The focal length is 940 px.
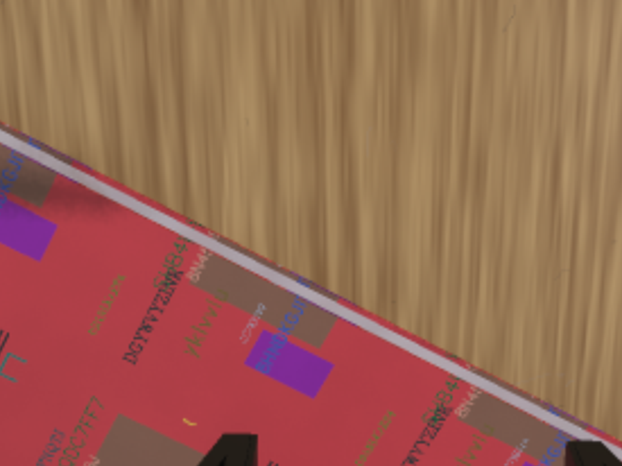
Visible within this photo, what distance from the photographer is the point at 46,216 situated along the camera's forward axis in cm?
21.7

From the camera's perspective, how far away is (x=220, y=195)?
0.227m

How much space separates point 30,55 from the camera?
0.218m

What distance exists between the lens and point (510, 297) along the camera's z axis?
231 mm

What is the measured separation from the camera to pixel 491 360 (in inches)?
9.33

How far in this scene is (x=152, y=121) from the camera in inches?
8.71

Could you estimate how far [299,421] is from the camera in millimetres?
231
